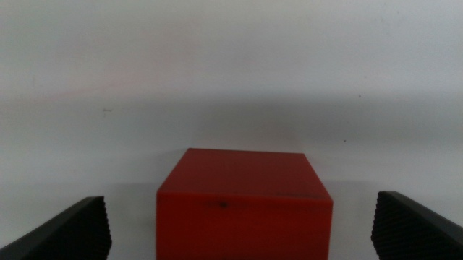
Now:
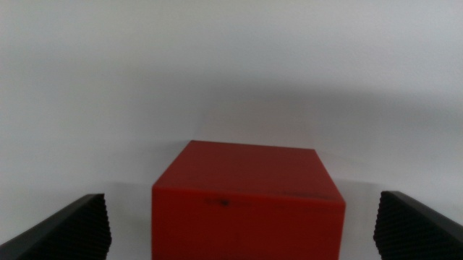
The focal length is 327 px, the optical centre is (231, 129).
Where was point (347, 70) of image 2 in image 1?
out of view
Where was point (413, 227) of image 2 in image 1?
on the gripper
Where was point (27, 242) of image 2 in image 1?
on the gripper
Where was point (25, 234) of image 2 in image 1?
on the gripper
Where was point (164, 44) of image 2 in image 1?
out of view
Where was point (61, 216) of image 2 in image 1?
on the gripper
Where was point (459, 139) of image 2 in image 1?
out of view
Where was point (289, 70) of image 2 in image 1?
out of view
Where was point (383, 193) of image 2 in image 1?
on the gripper
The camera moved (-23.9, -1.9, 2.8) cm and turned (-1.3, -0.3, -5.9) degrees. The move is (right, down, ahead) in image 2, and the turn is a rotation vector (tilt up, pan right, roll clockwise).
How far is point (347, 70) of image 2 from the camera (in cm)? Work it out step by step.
In image 1: out of view, so can't triangulate
Depth ≈ 12.5 cm
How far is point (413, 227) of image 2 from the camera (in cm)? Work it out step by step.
In image 1: it moves with the camera, so can't triangulate
Depth ≈ 9.7 cm
